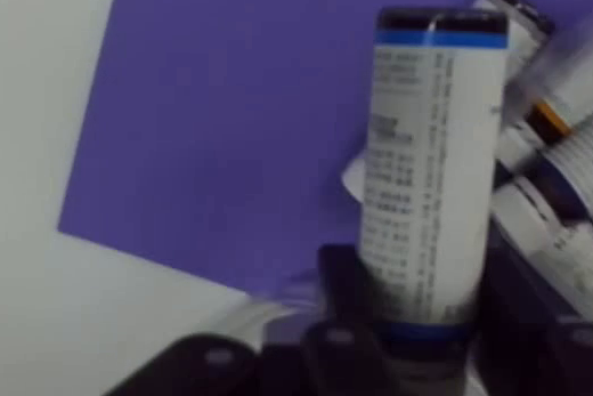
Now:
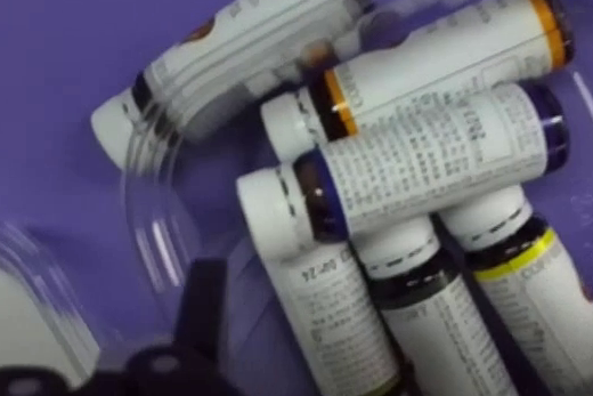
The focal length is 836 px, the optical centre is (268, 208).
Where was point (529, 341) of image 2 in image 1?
out of view
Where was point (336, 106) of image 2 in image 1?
[545, 116]
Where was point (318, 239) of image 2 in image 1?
[569, 229]
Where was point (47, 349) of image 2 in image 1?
hidden
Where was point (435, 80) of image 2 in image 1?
out of view
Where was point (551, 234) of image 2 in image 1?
out of view
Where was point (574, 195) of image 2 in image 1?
out of view
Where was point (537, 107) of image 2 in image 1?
out of view
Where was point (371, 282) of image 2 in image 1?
out of view
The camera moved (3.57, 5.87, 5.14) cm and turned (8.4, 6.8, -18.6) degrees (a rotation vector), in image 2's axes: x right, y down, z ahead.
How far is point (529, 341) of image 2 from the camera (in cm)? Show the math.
Match in image 1: out of view, so can't triangulate
Depth ≈ 22.1 cm
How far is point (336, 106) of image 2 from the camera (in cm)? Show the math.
Match in image 1: (545, 116)
Lens distortion: small
With the camera's turn undone = (545, 116) rotated by (-8.4, -6.8, 18.6) degrees = (435, 313)
Shift in y = 313 - 106 = 207 px
Pixels from centre = 313 - 208 = 105 px
Depth = (focal length · move down - pixels from centre · move ahead) / shift = (836 · 5.87 - 105 · 5.14) / 207 = (4907.32 - 539.7) / 207 = 4367.62 / 207 = 21.1 cm
